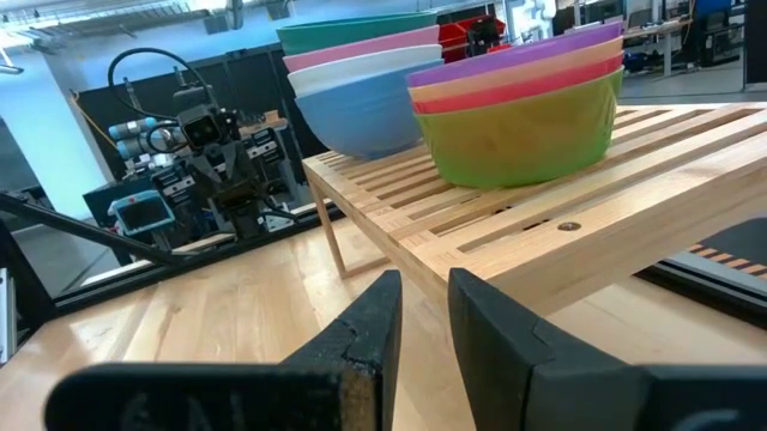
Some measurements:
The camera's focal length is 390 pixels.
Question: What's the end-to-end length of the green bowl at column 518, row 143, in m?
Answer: 0.097 m

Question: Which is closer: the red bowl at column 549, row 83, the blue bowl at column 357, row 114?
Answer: The red bowl

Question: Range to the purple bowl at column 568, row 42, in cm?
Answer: 17.2 cm

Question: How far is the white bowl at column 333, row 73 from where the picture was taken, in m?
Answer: 0.320 m

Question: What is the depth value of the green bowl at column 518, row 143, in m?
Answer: 0.190 m

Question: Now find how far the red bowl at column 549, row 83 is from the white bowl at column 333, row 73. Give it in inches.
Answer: 7.7 in

